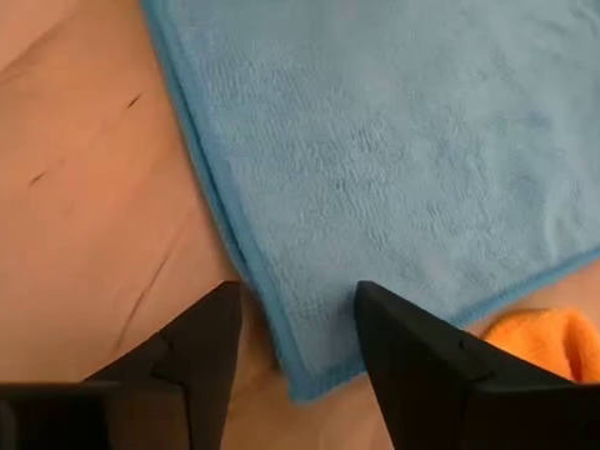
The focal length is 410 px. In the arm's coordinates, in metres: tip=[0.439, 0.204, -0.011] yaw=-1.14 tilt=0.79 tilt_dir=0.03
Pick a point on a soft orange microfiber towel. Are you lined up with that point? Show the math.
Soft orange microfiber towel: at (551, 338)
Spot straight below the gripper: (299, 298)
Error right in the image ≈ 0.094 m
Error up in the image ≈ -0.009 m
Image right, in the arm's axes = (cos(yaw), sin(yaw)) = (cos(-1.14), sin(-1.14)) = (0.418, -0.909)
Image up, in the arm's axes = (-sin(yaw), cos(yaw)) = (0.909, 0.418)
Move = error right × image right + error up × image up = 0.094 × (0.418, -0.909) + (-0.009) × (0.909, 0.418) = (0.031, -0.089) m
Target = tip + move = (0.439, 0.204) + (0.031, -0.089) = (0.470, 0.115) m
Length of the move = √(0.031² + (-0.089)²) = 0.094 m
Lined up (within 0.02 m)? 0.094 ≥ 0.02, so no
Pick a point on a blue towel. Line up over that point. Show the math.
Blue towel: at (426, 135)
Spot straight below the gripper: (299, 298)
Error right in the image ≈ 0.053 m
Error up in the image ≈ 0.063 m
Image right, in the arm's axes = (cos(yaw), sin(yaw)) = (cos(-1.14), sin(-1.14)) = (0.418, -0.909)
Image up, in the arm's axes = (-sin(yaw), cos(yaw)) = (0.909, 0.418)
Move = error right × image right + error up × image up = 0.053 × (0.418, -0.909) + 0.063 × (0.909, 0.418) = (0.079, -0.022) m
Target = tip + move = (0.439, 0.204) + (0.079, -0.022) = (0.518, 0.182) m
Length of the move = √(0.079² + (-0.022)²) = 0.082 m
Lined up to begin with (within 0.02 m)? 0.082 ≥ 0.02, so no
